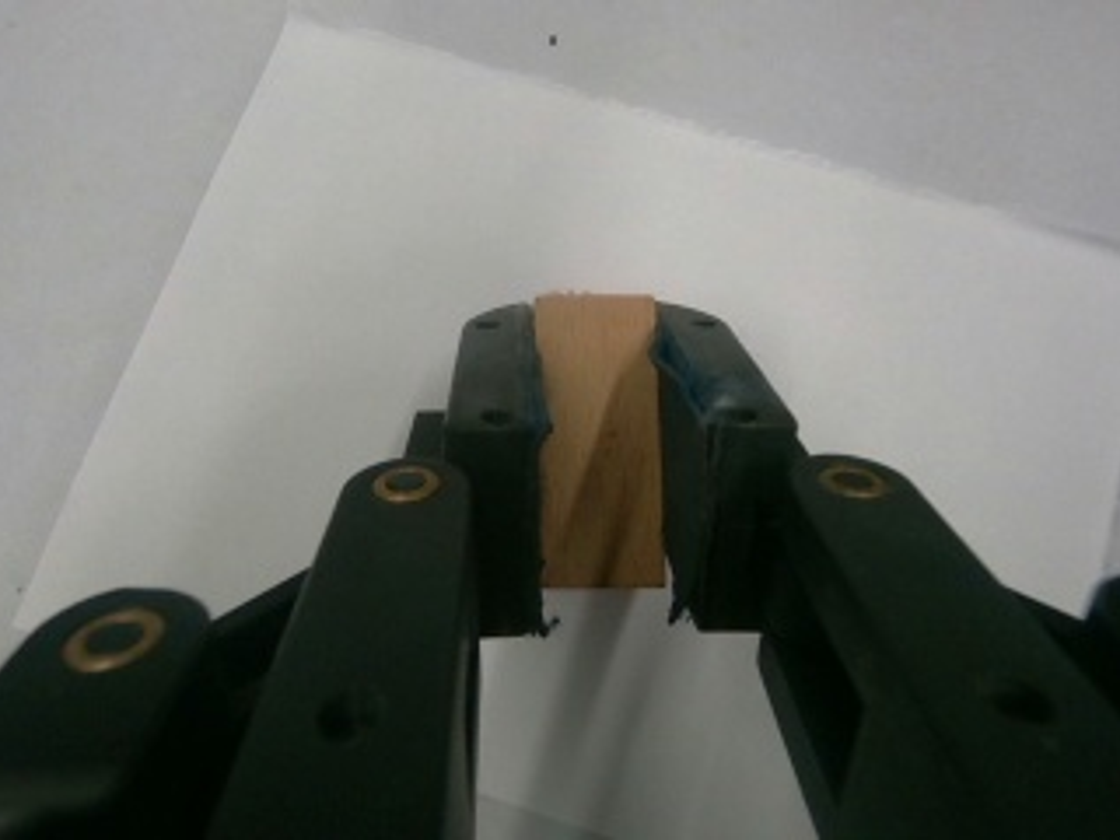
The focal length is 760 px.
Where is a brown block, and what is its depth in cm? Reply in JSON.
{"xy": [593, 327], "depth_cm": 10.1}
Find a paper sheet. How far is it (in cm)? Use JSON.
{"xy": [432, 190], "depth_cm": 12.1}
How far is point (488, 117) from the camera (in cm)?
12.4
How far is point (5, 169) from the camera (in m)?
0.122
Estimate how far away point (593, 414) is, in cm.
10.0
